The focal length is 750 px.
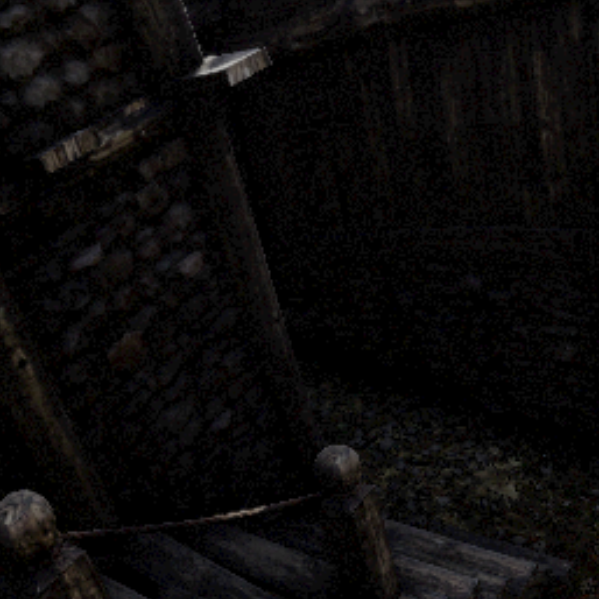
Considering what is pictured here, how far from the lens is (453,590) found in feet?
18.9

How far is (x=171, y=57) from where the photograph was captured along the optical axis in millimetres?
5885

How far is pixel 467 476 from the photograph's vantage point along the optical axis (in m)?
8.62

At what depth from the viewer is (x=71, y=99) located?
17.7 ft

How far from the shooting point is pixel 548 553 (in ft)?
24.9

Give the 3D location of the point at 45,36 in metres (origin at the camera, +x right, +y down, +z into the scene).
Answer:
(-1.76, -1.74, 5.24)

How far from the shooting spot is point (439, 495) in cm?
840

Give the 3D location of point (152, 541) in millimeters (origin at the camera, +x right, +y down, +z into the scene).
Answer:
(-1184, 1947, 5636)

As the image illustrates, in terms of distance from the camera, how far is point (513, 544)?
7707 mm

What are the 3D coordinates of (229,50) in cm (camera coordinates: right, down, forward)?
(-94, -294, 974)

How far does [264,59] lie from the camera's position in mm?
5929

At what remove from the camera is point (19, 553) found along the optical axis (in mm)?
2759
